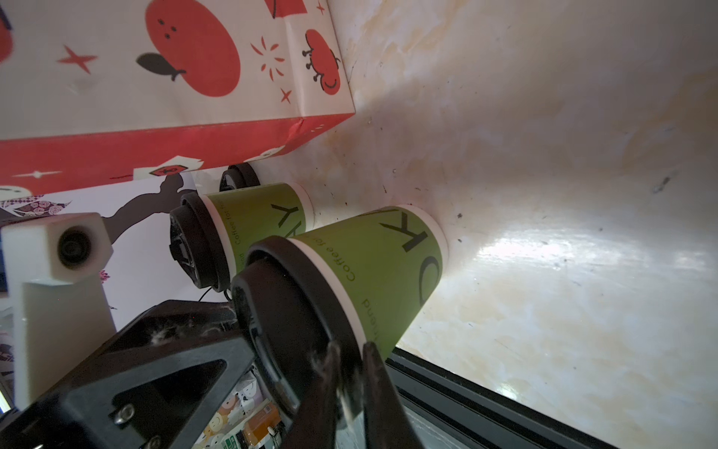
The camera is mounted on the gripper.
From the viewpoint of this photo, point (389, 85) is 16.9 cm away.
Of point (468, 417) and point (477, 301), the lower depth value goes to point (477, 301).
Point (226, 369) is at a depth of 13.2 cm.
